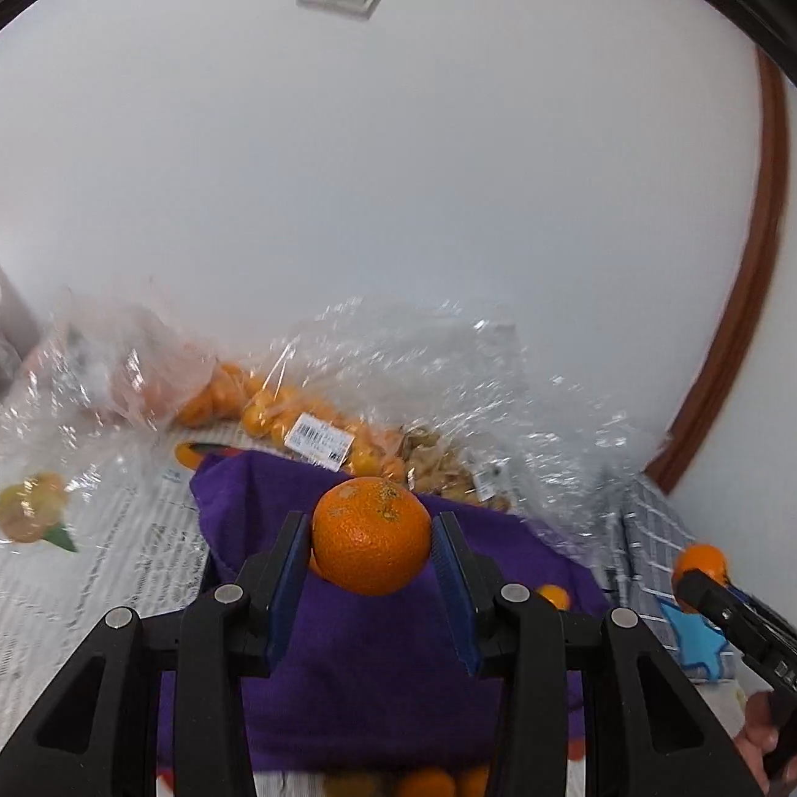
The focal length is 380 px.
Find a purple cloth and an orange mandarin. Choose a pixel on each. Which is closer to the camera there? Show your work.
Purple cloth: at (363, 669), depth: about 19.0 cm
Orange mandarin: at (371, 533), depth: about 10.9 cm
Depths: 10.9 < 19.0
Answer: orange mandarin
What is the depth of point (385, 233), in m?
0.374
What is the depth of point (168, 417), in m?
0.282
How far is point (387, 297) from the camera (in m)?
0.358
